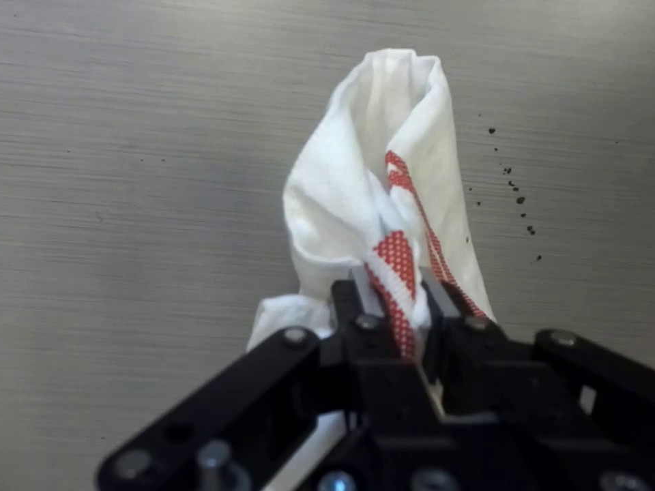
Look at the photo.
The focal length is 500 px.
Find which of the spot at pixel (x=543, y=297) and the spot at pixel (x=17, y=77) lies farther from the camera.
spot at pixel (x=543, y=297)
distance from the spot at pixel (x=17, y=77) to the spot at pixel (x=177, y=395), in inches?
10.5
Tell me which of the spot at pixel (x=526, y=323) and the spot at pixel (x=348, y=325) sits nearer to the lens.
spot at pixel (x=348, y=325)
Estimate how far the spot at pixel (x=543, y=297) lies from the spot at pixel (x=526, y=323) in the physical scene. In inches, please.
1.0
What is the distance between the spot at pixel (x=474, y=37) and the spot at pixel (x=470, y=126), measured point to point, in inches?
2.4
